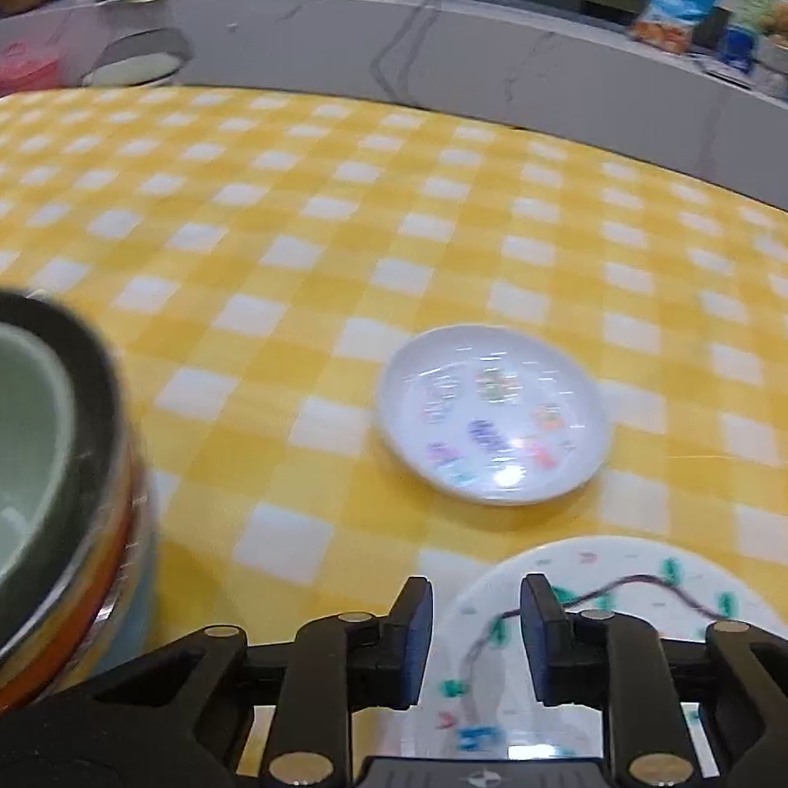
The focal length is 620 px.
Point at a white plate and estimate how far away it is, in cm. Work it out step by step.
Location: (495, 417)
Endpoints: (380, 378), (607, 453)
Span in pixels = √((607 - 380)² + (453 - 378)²) = 239 px
Physical span ≈ 9.6 cm
Depth = focal length × physical span / span in pixels = 620 × 9.6 / 239 = 24.9 cm
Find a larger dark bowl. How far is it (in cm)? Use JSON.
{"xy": [71, 542], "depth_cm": 9.9}
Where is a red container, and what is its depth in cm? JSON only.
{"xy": [25, 67], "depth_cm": 124.7}
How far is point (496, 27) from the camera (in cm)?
132.0
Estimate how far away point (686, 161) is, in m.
1.51
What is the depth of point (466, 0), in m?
1.40
